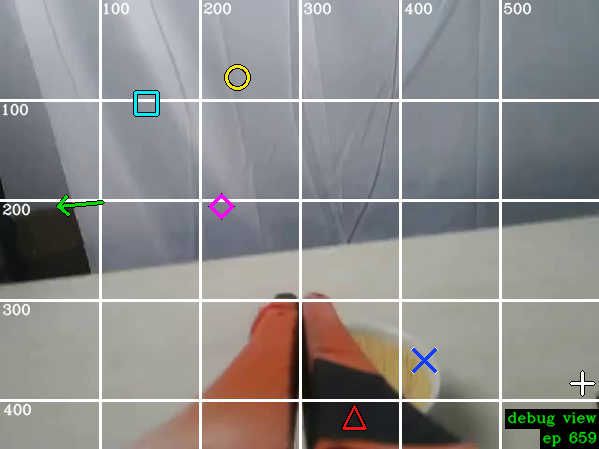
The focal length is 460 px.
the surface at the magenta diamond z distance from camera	842 mm
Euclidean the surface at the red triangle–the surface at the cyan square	772 mm
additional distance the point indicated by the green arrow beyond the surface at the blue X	468 mm
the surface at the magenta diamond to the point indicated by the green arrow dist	295 mm
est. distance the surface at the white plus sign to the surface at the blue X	150 mm
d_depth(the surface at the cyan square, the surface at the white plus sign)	362 mm
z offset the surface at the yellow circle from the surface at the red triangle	699 mm
